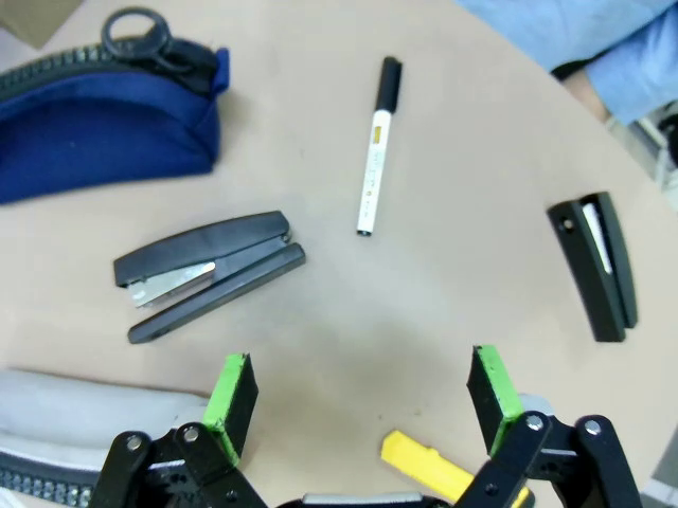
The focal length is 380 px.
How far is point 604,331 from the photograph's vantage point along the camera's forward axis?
26.0 cm

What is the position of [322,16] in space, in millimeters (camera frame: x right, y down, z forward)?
(-14, -199, 269)

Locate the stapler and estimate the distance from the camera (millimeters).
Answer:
[208, 273], 225 millimeters

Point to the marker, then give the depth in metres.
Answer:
(375, 148), 0.256 metres

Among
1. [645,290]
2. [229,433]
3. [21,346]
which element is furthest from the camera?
[645,290]

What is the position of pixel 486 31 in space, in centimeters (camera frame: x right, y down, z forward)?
(13.2, -20.7, 28.6)

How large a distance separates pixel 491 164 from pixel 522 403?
8.56 inches

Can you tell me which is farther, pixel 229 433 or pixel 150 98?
pixel 150 98

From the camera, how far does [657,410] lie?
27.4 cm

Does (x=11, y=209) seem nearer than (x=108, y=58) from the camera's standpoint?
No

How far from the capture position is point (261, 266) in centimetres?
22.8

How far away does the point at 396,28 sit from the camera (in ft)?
0.904

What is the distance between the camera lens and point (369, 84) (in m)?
0.268

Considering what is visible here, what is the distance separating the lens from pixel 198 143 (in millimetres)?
214

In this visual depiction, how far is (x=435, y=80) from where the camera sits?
0.274 meters

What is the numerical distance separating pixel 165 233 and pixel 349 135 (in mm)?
143

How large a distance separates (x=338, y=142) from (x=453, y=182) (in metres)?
0.088

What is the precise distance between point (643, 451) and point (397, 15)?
477 millimetres

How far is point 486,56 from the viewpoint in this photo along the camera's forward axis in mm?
283
